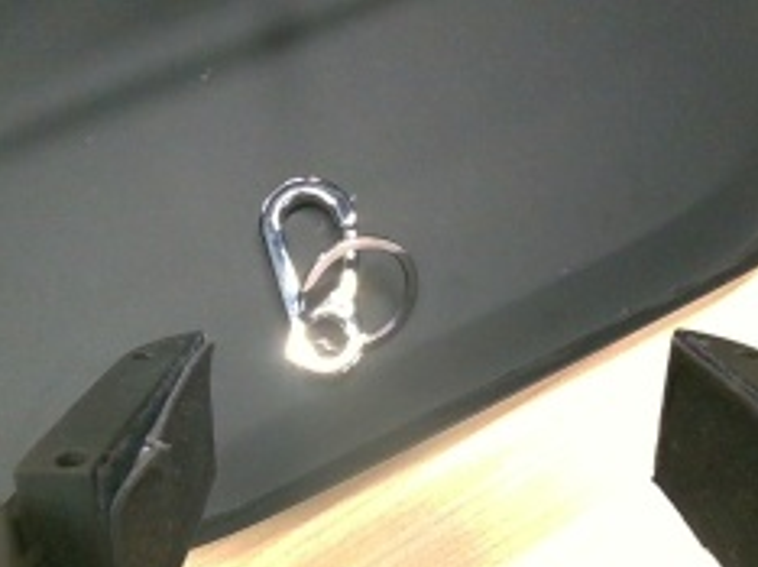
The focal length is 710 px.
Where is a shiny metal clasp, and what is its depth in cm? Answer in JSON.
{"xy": [328, 341], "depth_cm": 17.1}
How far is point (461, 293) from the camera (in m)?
0.18
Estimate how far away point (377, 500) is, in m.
0.17
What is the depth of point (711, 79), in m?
0.20
